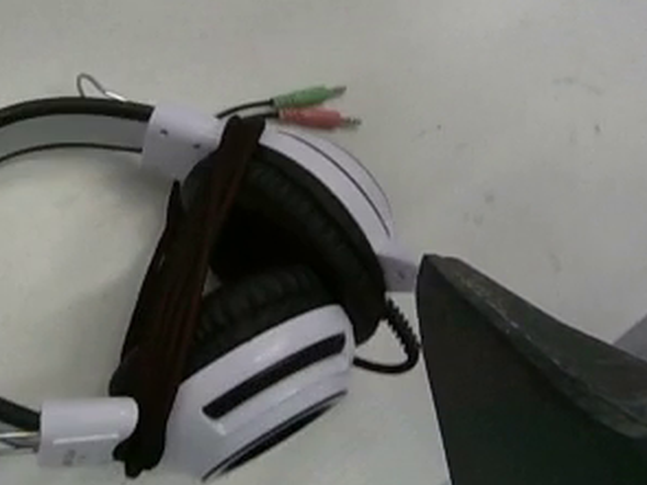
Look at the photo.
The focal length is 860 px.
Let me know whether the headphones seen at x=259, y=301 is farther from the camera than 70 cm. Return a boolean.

False

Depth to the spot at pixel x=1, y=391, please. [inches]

Maybe 14.1 in.

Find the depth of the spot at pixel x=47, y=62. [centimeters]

Depth: 39.7 cm.

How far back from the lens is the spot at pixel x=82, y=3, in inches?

Roughly 16.2 in from the viewpoint.

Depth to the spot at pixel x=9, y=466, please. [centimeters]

Approximately 35.4 cm.

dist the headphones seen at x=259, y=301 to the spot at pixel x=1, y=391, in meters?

0.129 m

